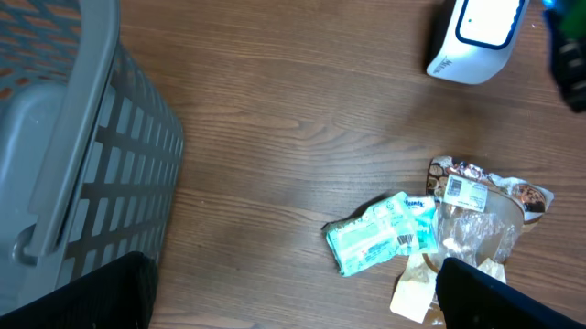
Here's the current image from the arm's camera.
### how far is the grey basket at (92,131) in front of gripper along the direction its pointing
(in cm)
7.7 cm

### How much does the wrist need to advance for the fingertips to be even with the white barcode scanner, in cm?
34.5 cm

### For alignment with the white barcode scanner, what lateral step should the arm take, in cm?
right 23.3 cm

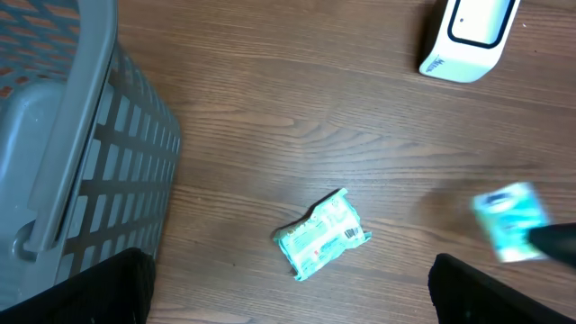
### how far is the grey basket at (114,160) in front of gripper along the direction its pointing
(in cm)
11.6 cm

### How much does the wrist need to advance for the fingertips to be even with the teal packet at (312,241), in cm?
22.8 cm

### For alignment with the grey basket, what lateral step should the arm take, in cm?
left 12.4 cm

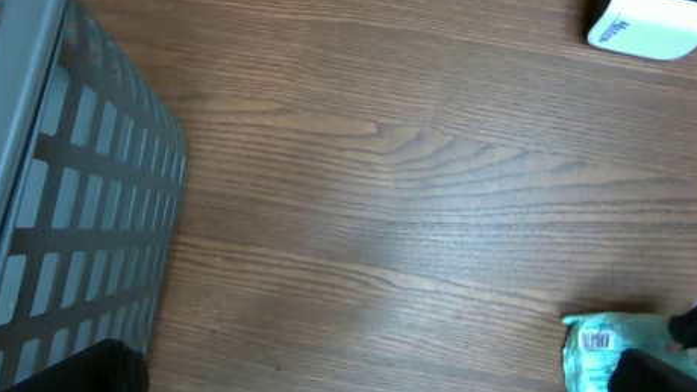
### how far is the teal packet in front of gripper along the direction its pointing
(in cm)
23.9 cm

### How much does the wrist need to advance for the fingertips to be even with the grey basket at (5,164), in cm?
5.4 cm

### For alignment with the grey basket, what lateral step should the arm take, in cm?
left 10.1 cm

